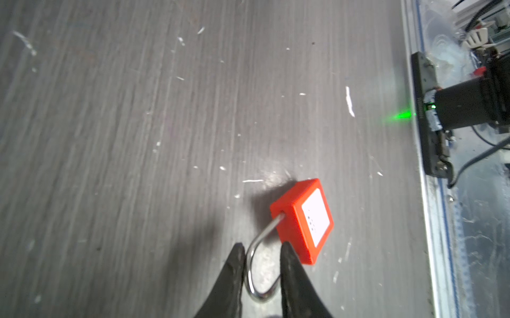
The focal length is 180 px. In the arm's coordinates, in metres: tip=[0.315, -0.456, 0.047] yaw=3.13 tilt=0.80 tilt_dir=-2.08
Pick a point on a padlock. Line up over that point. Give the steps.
Padlock: at (303, 222)
Spot straight below the gripper: (257, 252)
Gap right in the picture ≈ 0.032 m
Gap up in the picture ≈ 0.012 m
Picture right, in the arm's axes = (cos(yaw), sin(yaw)) = (cos(3.13), sin(3.13)) = (-1.000, 0.012)
Picture up, in the arm's axes = (-sin(yaw), cos(yaw)) = (-0.012, -1.000)
Move = gap right × picture right + gap up × picture up = 0.032 × (-1.000, 0.012) + 0.012 × (-0.012, -1.000) = (-0.032, -0.012) m
New position = tip + move = (0.315, -0.456) + (-0.032, -0.012) = (0.283, -0.468) m
Length of the move = √((-0.032)² + (-0.012)²) = 0.034 m
Lined up already (within 0.02 m)? 0.034 ≥ 0.02, so no
